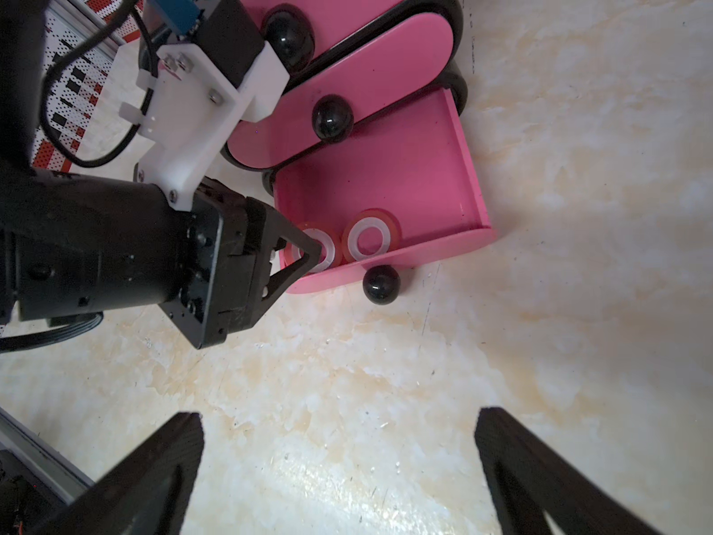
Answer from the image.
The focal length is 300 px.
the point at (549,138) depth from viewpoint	25.9 cm
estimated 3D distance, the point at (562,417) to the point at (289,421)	20.9 cm
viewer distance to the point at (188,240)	14.6 cm
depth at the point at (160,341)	35.6 cm
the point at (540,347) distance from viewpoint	22.3 cm
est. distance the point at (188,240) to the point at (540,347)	23.7 cm
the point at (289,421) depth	27.1 cm
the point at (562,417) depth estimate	20.9 cm
